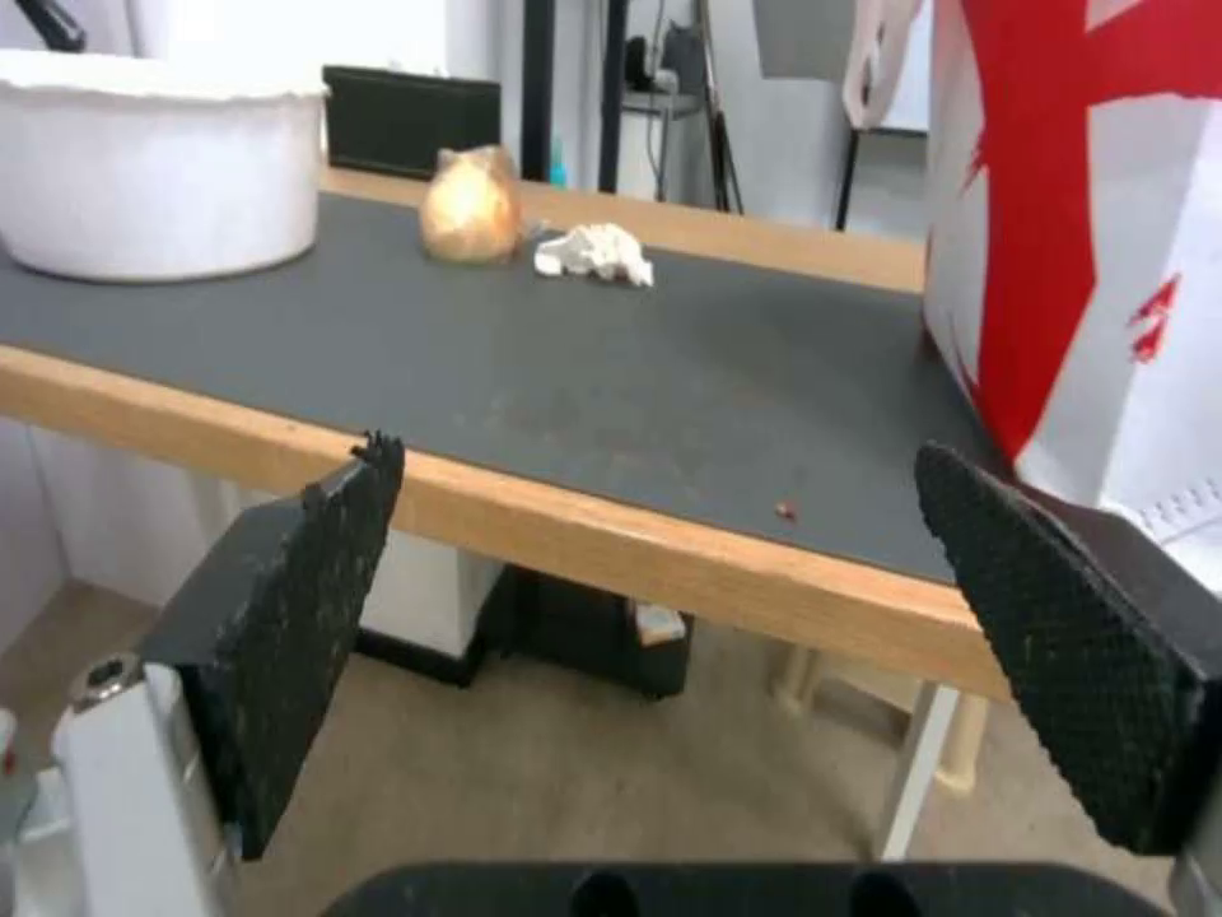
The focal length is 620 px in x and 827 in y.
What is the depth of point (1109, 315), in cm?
22.4
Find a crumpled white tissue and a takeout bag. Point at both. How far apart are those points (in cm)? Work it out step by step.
Crumpled white tissue: at (595, 255), depth: about 50.0 cm
Takeout bag: at (1082, 228), depth: about 23.1 cm
Difference across the image: about 20.0 cm
Depth difference = 50.0 - 23.1 = 26.9 cm
Total distance = sqrt(difference across the image^2 + depth difference^2) = sqrt(20.0^2 + 26.9^2) = 33.5 cm
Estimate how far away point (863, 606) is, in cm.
23.1
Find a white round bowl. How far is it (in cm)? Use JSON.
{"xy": [159, 178], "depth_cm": 37.9}
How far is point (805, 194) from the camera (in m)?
2.877
